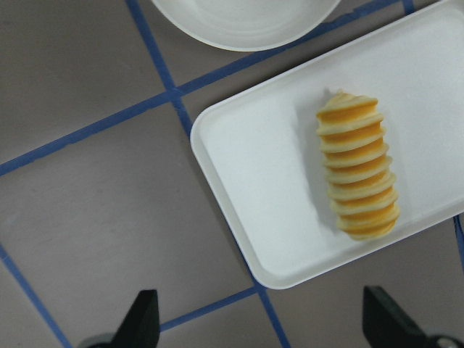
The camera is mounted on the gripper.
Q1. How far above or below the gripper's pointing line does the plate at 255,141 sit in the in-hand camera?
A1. up by 70 mm

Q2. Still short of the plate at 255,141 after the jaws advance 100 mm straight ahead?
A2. yep

